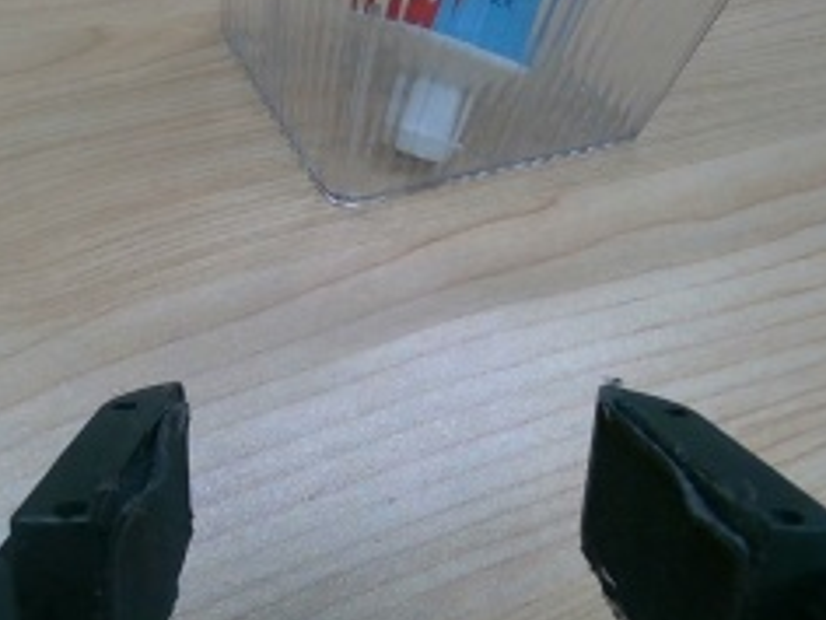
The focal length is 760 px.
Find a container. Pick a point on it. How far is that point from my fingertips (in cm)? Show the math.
Where the fingertips would meet: pixel (380, 450), depth ≈ 11.4 cm
Container: pixel (435, 78), depth ≈ 15.8 cm
Ahead = object depth - fingertip depth = 15.8 - 11.4 = 4.4 cm
Right of the fingertips ≈ 1.5 cm
Down from the fingertips ≈ -7.4 cm
Straight-line distance = √(ahead² + right² + down²) = √(4.4² + 1.5² + (-7.4)²) = 8.7 cm
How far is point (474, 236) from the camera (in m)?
0.186
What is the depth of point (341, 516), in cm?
14.3
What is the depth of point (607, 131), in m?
0.204
